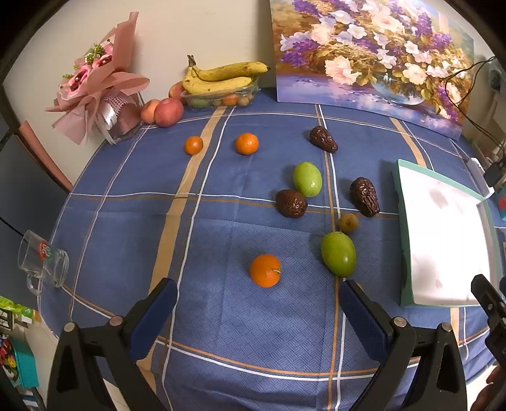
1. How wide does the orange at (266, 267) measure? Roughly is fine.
0.03 m
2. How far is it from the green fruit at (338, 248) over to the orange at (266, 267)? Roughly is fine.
0.08 m
